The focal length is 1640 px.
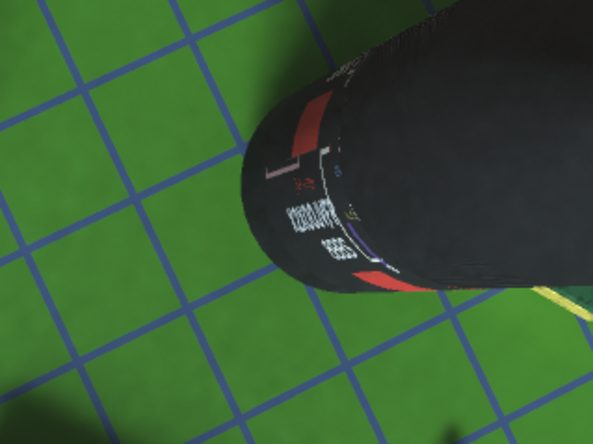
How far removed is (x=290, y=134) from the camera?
0.59 metres

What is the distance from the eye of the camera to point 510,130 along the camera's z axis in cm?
42.0

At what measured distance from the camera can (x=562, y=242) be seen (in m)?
0.43

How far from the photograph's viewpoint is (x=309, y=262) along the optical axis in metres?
0.62

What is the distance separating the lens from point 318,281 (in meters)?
0.65
